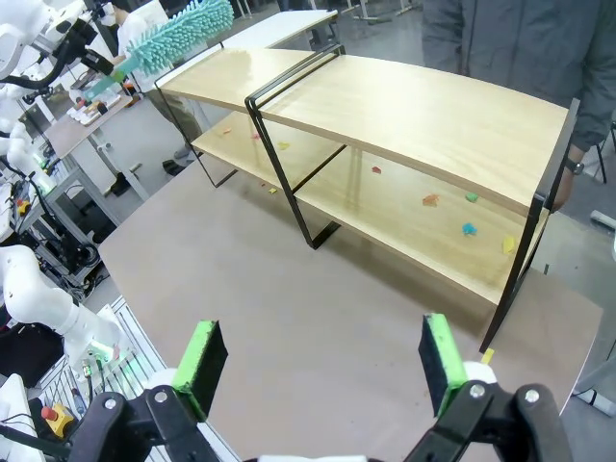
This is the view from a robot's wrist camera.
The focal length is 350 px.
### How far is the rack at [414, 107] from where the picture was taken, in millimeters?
391 mm

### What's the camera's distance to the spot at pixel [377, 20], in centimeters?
357.5 cm

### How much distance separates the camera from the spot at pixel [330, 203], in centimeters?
58.3 cm

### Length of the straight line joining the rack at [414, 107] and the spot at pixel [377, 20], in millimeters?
4085 mm

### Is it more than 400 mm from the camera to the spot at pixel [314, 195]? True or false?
true

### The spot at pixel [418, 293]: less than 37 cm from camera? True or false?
false

